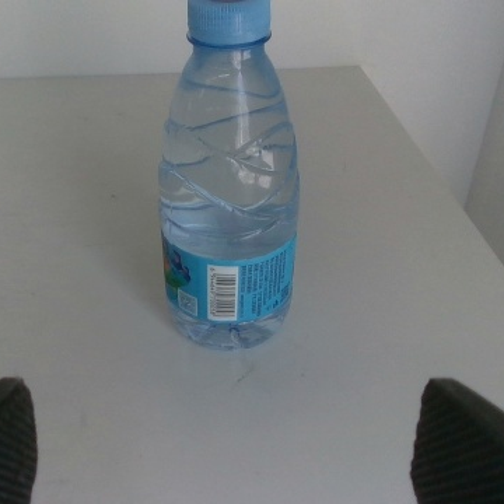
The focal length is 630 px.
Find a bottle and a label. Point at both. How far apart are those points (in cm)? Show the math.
Bottle: pixel (227, 172), depth: about 26.0 cm
Label: pixel (224, 291), depth: about 28.9 cm
Difference in the image plane: about 5.1 cm
Depth difference = 28.9 - 26.0 = 2.9 cm
Distance = sqrt(difference in the image plane^2 + depth difference^2) = sqrt(5.1^2 + 2.9^2) = 5.9 cm
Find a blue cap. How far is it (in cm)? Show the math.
Location: (242, 28)
Opposite edges: (188, 23), (269, 23)
Size in the image = 269 - 188 = 81 px
Real size: about 3.0 cm
Distance = focal length * real size / size in the image = 630 * 3.0 / 81 = 23.3 cm
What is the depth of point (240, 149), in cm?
25.6
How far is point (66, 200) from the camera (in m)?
0.44
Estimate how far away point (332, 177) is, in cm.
46.5
